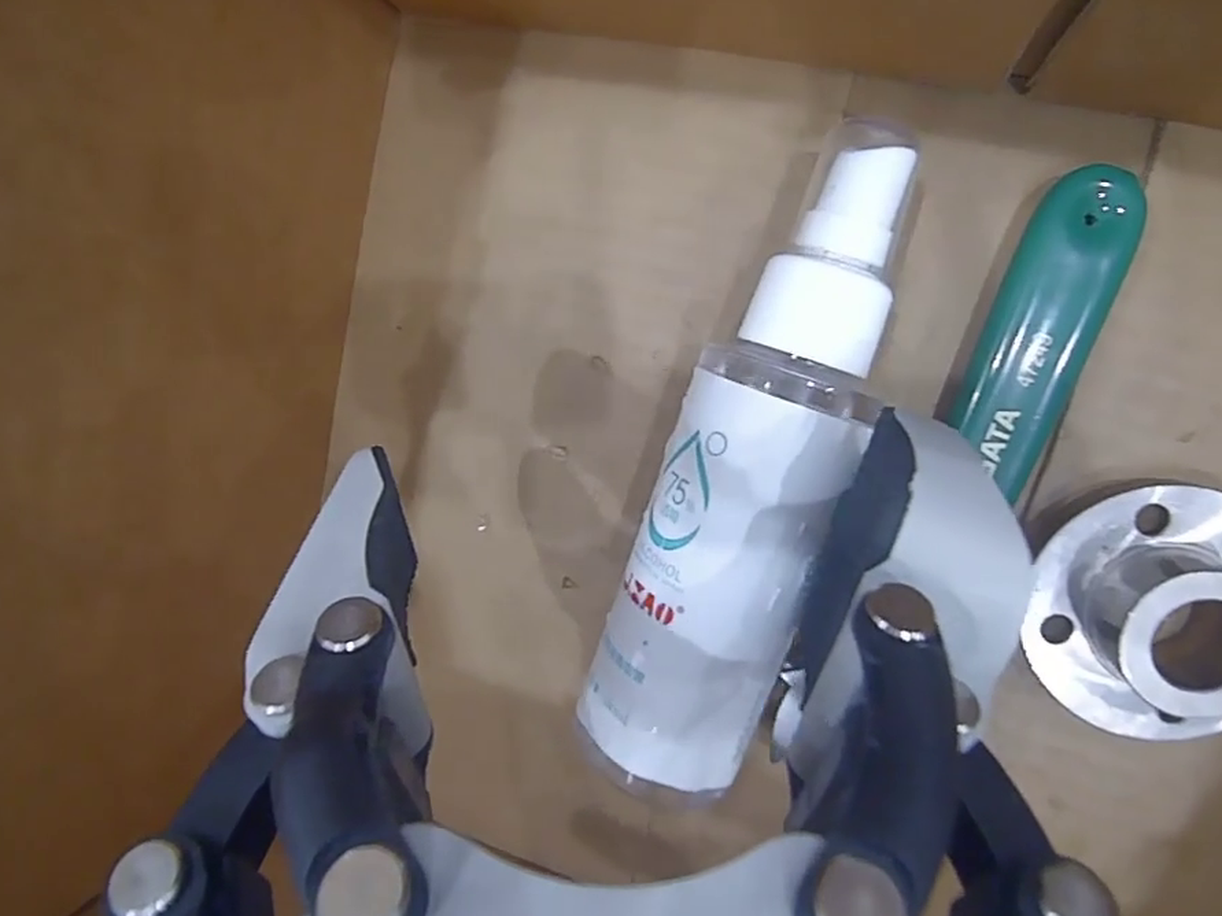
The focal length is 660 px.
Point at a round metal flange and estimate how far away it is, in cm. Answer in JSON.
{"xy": [1208, 575], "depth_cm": 11.6}
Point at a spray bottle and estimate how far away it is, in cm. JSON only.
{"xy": [776, 418], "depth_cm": 12.0}
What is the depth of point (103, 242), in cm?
11.8
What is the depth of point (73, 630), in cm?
13.2
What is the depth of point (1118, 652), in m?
0.122
